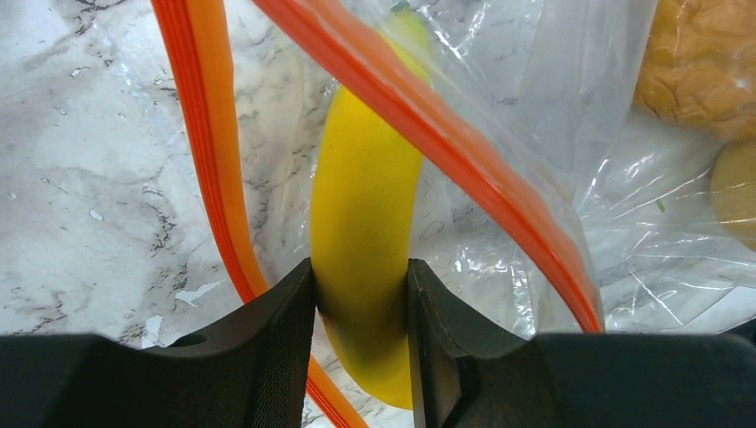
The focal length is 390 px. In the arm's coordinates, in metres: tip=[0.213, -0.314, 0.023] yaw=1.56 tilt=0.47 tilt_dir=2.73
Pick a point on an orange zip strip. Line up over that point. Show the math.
Orange zip strip: at (203, 89)
Where the gripper would land: (362, 267)
Gap right in the picture ≈ -0.047 m
Gap up in the picture ≈ 0.066 m
Picture right, in the arm's axes = (cos(yaw), sin(yaw)) = (cos(1.56), sin(1.56)) = (0.011, 1.000)
Picture up, in the arm's axes = (-sin(yaw), cos(yaw)) = (-1.000, 0.011)
Move = gap right × picture right + gap up × picture up = -0.047 × (0.011, 1.000) + 0.066 × (-1.000, 0.011) = (-0.067, -0.046) m
Target = tip + move = (0.213, -0.314) + (-0.067, -0.046) = (0.146, -0.360) m
Distance to move = √((-0.067)² + (-0.046)²) = 0.081 m
Lined up before the move (within 0.02 m)? 0.081 ≥ 0.02, so no
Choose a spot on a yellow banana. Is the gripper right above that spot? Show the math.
Yellow banana: at (368, 162)
Where the gripper would land: (362, 267)
Gap right in the picture ≈ -0.001 m
Gap up in the picture ≈ 0.048 m
Picture right, in the arm's axes = (cos(yaw), sin(yaw)) = (cos(1.56), sin(1.56)) = (0.011, 1.000)
Picture up, in the arm's axes = (-sin(yaw), cos(yaw)) = (-1.000, 0.011)
Move = gap right × picture right + gap up × picture up = -0.001 × (0.011, 1.000) + 0.048 × (-1.000, 0.011) = (-0.048, 0.000) m
Target = tip + move = (0.213, -0.314) + (-0.048, 0.000) = (0.165, -0.314) m
Distance to move = √((-0.048)² + 0.000²) = 0.048 m
Lined up (within 0.02 m)? 0.048 ≥ 0.02, so no
